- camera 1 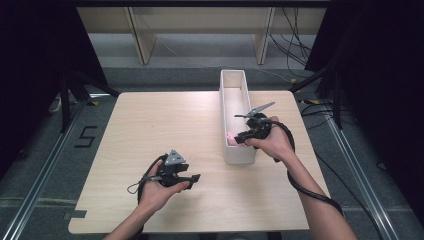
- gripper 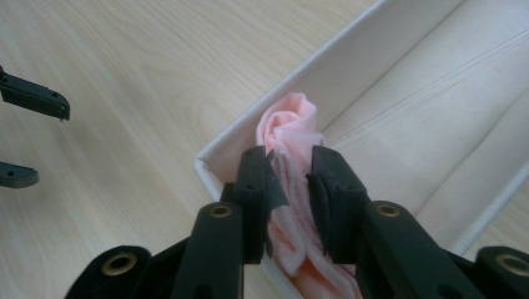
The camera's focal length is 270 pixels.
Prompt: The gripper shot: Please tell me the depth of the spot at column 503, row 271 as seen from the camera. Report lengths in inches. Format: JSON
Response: {"answer_in": 2.1}

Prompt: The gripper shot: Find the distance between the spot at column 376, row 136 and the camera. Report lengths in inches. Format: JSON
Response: {"answer_in": 8.3}

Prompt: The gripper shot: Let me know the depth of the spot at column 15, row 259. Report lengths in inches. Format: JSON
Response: {"answer_in": 8.9}

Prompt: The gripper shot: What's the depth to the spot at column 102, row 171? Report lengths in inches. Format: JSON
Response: {"answer_in": 9.7}

